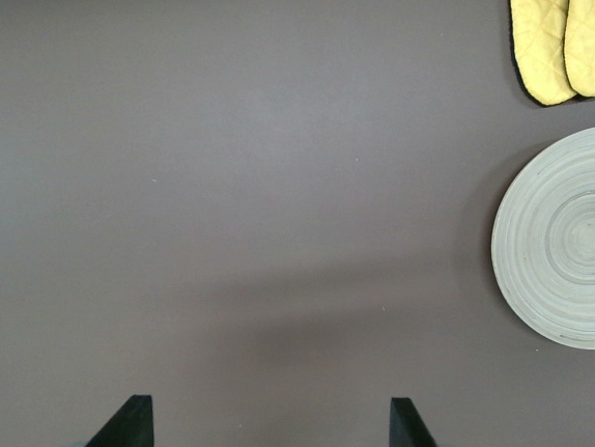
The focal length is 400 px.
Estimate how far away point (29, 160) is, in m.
0.548
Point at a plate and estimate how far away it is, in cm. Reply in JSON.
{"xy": [559, 239], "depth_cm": 54.1}
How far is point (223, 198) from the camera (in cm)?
55.2
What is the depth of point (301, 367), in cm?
58.9
